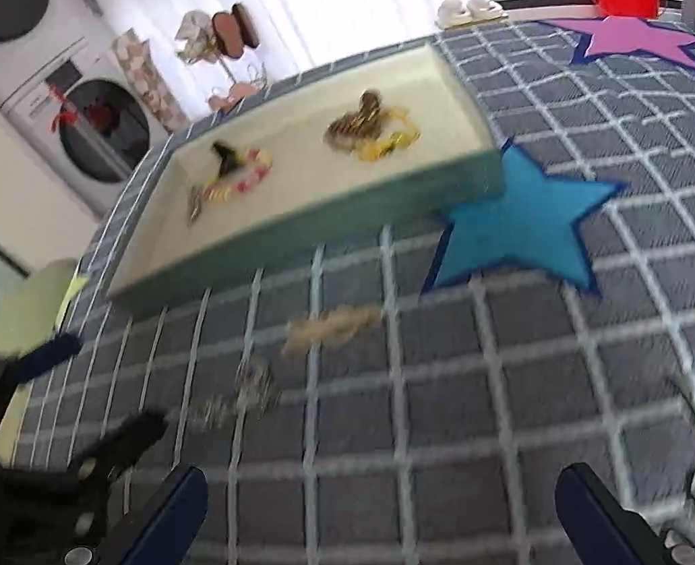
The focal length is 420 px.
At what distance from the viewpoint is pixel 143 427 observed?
0.165 metres

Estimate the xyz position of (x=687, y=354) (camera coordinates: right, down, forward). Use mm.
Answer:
(144, 24, 131)

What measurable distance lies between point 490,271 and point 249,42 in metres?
1.867

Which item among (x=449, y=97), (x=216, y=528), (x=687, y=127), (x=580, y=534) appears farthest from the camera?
(x=449, y=97)

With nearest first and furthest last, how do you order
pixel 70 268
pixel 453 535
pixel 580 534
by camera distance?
pixel 580 534, pixel 453 535, pixel 70 268

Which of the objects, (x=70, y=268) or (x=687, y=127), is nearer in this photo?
(x=687, y=127)

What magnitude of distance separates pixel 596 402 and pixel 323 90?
35.2 cm

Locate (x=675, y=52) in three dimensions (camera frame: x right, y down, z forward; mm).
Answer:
(317, -256, 274)

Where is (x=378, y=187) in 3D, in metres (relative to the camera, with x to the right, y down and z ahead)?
(0.016, -0.051, 0.220)

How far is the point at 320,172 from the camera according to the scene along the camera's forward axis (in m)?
0.304

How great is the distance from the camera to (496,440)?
0.480 feet

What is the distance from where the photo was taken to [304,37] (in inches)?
65.84

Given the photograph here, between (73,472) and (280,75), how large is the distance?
2036 millimetres

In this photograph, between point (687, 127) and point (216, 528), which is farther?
point (687, 127)

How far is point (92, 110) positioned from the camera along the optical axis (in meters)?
1.386

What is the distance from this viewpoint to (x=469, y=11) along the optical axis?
1368mm

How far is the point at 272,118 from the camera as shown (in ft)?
1.279

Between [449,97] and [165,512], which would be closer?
[165,512]

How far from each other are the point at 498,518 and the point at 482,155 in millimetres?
173

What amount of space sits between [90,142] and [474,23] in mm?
1456

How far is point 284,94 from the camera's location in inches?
14.99

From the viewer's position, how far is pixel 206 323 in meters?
0.259

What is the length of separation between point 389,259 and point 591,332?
0.372 feet
